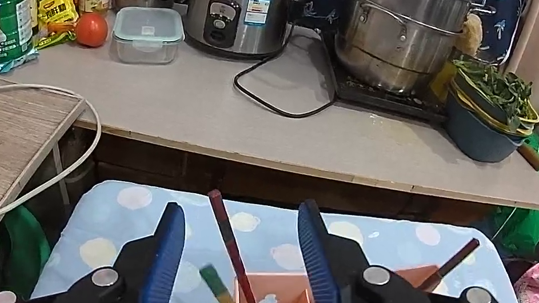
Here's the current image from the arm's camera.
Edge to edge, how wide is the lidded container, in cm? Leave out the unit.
14.2
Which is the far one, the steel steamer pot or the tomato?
tomato
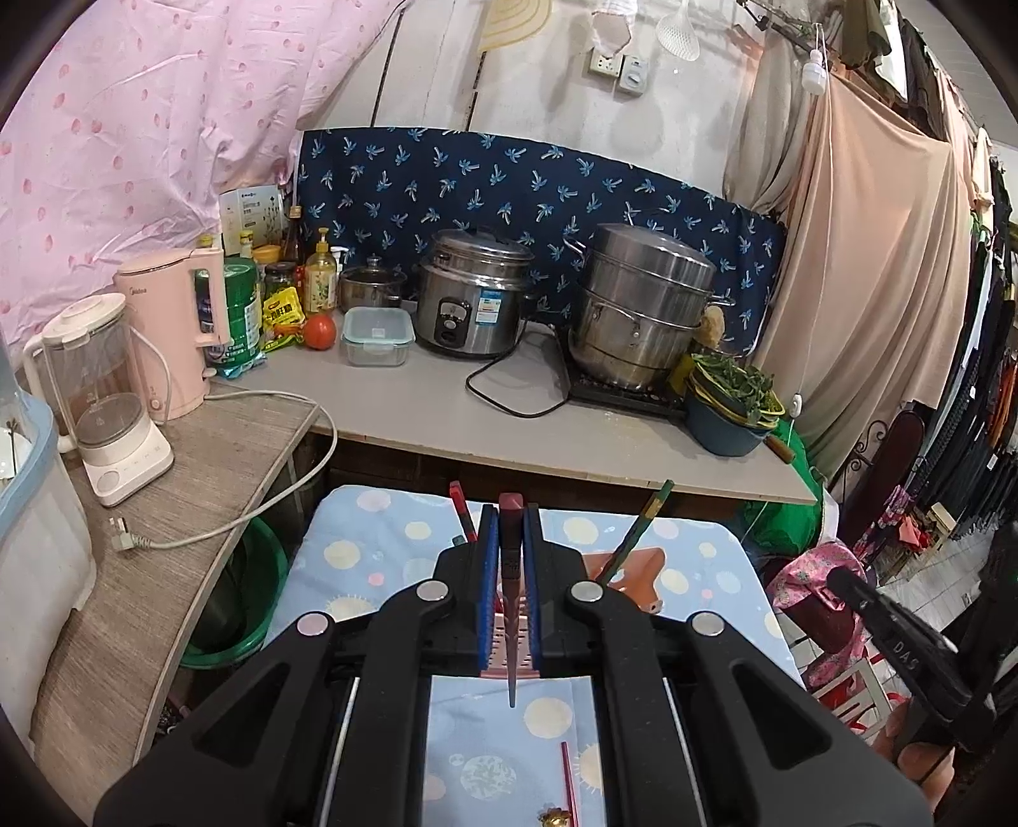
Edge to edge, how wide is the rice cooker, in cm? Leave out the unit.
22.9
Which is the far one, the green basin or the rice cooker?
rice cooker
